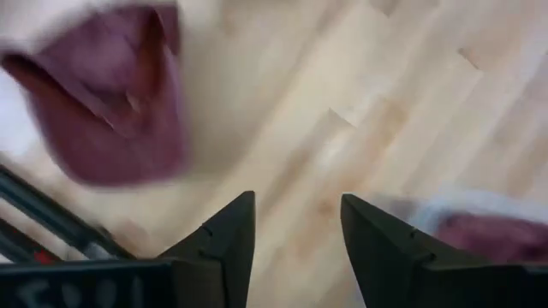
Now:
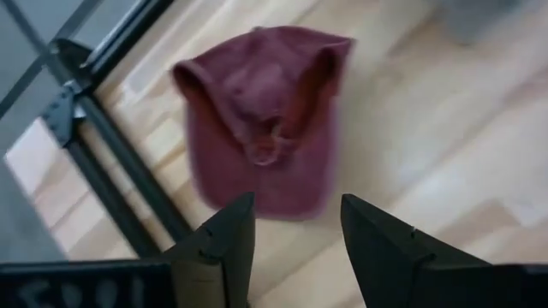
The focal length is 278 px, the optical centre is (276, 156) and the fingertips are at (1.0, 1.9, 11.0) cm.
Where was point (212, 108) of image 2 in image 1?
[62, 91]
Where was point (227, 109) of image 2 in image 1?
[78, 88]
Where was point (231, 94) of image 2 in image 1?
[77, 73]
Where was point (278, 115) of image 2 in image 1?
[129, 83]
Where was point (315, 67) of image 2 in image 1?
[146, 29]
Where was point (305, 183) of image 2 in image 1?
[171, 142]
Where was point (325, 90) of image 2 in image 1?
[164, 52]
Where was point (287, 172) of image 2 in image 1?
[151, 136]
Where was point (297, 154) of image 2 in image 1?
[157, 117]
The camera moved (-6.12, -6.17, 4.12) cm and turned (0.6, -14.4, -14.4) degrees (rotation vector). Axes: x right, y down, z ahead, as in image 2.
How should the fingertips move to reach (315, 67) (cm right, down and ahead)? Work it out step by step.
In image 1: (146, 29)
Lens distortion: small
Without the rotation = (146, 29) rotated by (-0.6, 14.4, 14.4) degrees = (255, 23)
Shift in x = 255 - 315 = -60 px
Pixels from centre = 255 - 276 = -21 px
Depth = (focal length * move right - pixels from centre * move ahead) / shift = (278 * (-6.12) - (-21) * 4.12) / (-60) = (-1701.36 - (-86.52)) / (-60) = -1614.84 / (-60) = 26.9 cm
Right of the camera = (x - centre x) * depth / focal length = (315 - 276) * 26.9 / 278 = 3.8 cm
Down from the camera = (y - centre y) * depth / focal length = (67 - 156) * 26.9 / 278 = -8.6 cm
From the fingertips = (right, down, depth) - fingertips = (3.8, -8.6, 26.9) - (1.0, 1.9, 11.0) = (2.8, -10.5, 15.9) cm
Between the fingers? no
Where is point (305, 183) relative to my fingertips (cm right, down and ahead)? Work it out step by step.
In image 1: (171, 142)
Lens distortion: small
Without the rotation = (171, 142) rotated by (-0.6, 14.4, 14.4) degrees = (251, 130)
Shift in x = 251 - 305 = -54 px
Pixels from centre = 251 - 276 = -25 px
Depth = (focal length * move right - pixels from centre * move ahead) / shift = (278 * (-6.12) - (-25) * 4.12) / (-54) = (-1701.36 - (-103)) / (-54) = -1598.36 / (-54) = 29.6 cm
Right of the camera = (x - centre x) * depth / focal length = (305 - 276) * 29.6 / 278 = 3.1 cm
Down from the camera = (y - centre y) * depth / focal length = (183 - 156) * 29.6 / 278 = 2.9 cm
From the fingertips = (right, down, depth) - fingertips = (3.1, 2.9, 29.6) - (1.0, 1.9, 11.0) = (2.1, 1.0, 18.6) cm
Between the fingers? no
